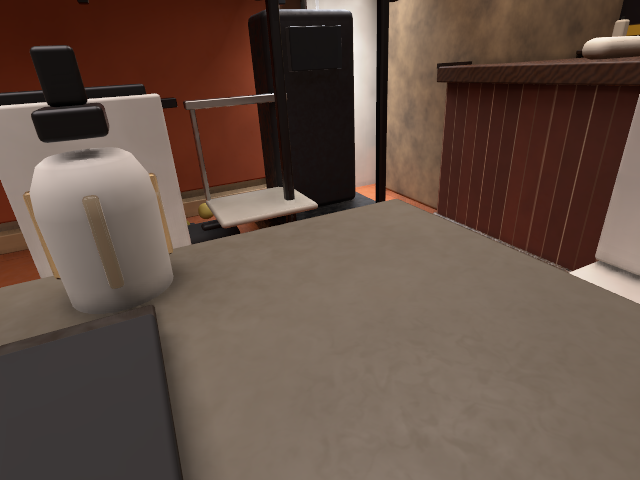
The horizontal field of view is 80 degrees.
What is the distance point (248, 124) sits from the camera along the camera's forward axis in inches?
127.56

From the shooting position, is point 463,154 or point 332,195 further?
point 332,195

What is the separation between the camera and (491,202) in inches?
90.06

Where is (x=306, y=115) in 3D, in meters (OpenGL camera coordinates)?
(-0.091, 0.842, -2.590)

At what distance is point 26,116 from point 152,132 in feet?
1.16

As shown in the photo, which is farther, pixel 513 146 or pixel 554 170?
pixel 513 146

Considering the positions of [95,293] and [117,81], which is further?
[117,81]

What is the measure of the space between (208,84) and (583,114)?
8.222ft

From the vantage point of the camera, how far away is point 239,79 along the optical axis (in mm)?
3083

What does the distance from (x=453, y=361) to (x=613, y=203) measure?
1.01 m

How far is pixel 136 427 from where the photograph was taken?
41.5cm

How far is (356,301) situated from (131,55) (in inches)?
111.80

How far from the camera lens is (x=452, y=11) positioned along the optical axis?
8.226 ft

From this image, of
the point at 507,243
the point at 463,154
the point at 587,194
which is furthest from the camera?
the point at 463,154

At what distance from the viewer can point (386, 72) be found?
7.898 feet

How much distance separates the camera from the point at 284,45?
2368mm

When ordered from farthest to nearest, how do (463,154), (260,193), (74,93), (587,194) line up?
(260,193), (463,154), (587,194), (74,93)

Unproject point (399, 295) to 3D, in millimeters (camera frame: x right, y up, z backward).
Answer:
(145, -101, -699)

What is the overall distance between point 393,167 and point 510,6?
1.53 metres

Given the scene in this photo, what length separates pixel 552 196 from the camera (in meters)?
1.94

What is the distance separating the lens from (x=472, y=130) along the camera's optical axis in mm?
2293

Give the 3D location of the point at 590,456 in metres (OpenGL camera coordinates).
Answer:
(0.285, -0.228, -0.404)

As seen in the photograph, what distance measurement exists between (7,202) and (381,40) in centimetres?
276.8
